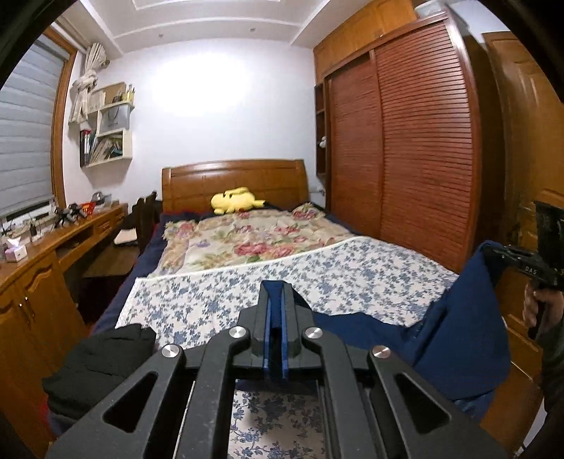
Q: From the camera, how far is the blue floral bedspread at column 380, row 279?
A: 0.83m
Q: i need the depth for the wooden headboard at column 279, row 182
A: 2.07m
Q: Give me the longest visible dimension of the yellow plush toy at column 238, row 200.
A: 0.38m
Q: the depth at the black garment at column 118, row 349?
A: 0.37m
